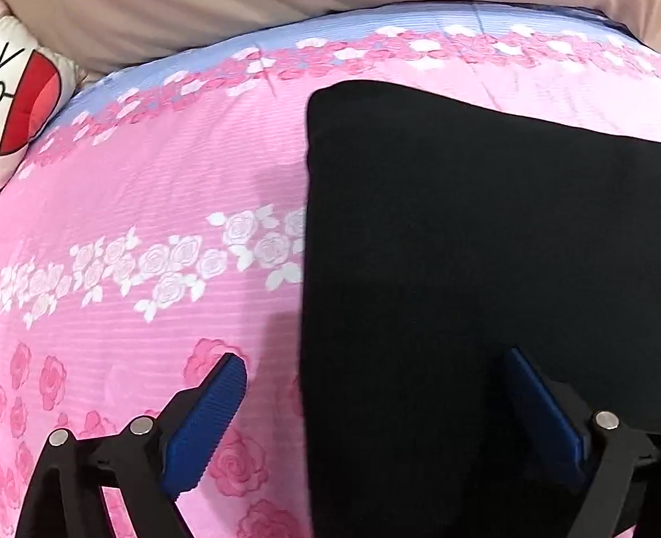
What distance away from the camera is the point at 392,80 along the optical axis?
0.951 ft

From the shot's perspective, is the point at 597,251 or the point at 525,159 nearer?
the point at 597,251

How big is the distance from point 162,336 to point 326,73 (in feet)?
0.95

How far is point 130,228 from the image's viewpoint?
0.758 feet

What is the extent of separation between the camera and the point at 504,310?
0.436ft

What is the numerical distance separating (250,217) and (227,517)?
0.565 feet

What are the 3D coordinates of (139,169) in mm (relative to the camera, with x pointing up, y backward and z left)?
(89, -274, 181)

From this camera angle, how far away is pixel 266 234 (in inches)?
7.96

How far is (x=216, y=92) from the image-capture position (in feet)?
1.09

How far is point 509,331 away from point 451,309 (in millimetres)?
27

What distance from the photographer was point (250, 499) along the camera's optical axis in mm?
132

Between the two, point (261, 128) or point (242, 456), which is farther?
point (261, 128)

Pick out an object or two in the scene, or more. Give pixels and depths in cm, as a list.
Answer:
- pink rose bedspread [125, 206]: 24.8 cm
- black pants [512, 284]: 13.9 cm

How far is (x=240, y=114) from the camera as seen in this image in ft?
0.95

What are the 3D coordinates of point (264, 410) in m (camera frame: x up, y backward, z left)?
(-0.067, -0.150, 0.032)

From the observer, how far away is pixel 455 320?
13.4 cm

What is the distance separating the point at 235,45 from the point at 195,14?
9.1cm
